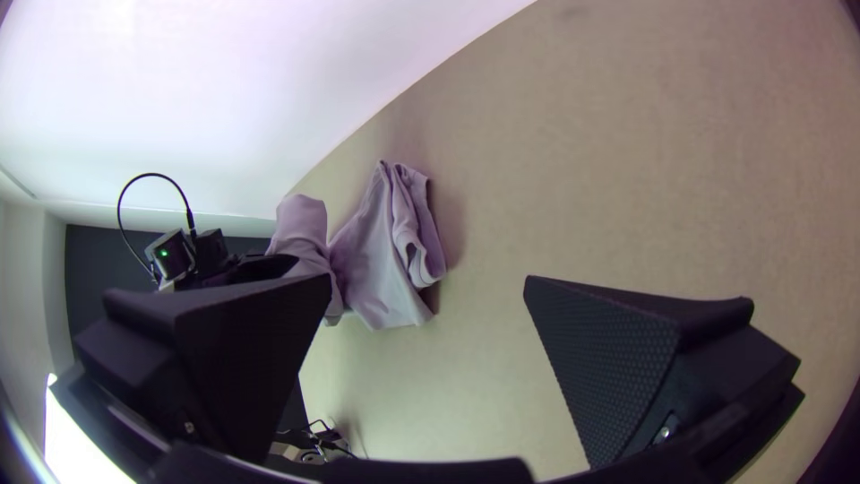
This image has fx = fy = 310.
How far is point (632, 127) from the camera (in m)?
0.20
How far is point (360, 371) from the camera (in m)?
0.48
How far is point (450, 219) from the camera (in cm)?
34.4
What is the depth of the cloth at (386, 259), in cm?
41.7
